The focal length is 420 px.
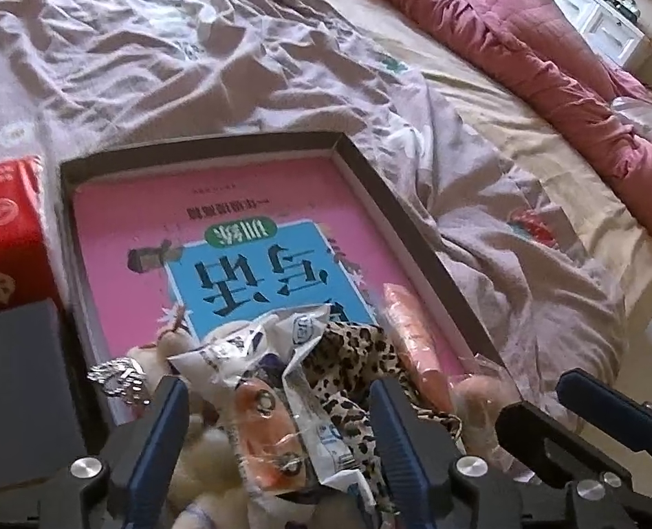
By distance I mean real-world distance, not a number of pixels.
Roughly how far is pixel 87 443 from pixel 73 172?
0.17 meters

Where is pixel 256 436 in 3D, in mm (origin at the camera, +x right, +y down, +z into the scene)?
(-23, 60, 137)

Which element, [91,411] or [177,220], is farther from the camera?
[177,220]

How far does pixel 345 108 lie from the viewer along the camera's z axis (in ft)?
1.34

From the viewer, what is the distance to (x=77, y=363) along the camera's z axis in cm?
16.0

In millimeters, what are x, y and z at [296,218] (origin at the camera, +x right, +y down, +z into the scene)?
(-21, -33, 304)

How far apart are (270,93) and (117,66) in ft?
0.52

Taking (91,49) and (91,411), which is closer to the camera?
(91,411)

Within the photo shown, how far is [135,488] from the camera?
6.9 cm

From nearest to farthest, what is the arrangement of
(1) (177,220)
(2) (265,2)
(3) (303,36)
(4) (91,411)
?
(4) (91,411), (1) (177,220), (3) (303,36), (2) (265,2)

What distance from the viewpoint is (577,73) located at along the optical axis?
717mm

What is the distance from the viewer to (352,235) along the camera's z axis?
315 mm

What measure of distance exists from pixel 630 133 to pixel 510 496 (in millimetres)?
877

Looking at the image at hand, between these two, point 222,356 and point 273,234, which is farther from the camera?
point 273,234

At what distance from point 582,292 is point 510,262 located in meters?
0.12

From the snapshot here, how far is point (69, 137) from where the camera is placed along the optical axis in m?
0.28

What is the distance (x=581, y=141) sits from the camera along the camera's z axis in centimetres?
65.3

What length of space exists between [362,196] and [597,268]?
293mm

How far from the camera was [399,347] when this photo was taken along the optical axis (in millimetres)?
209

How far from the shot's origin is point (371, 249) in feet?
1.03

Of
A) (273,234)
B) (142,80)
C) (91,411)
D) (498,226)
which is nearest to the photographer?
(91,411)

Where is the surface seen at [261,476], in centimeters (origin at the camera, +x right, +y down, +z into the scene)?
(-2.1, 7.2, 12.9)

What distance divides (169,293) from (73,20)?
0.40 metres
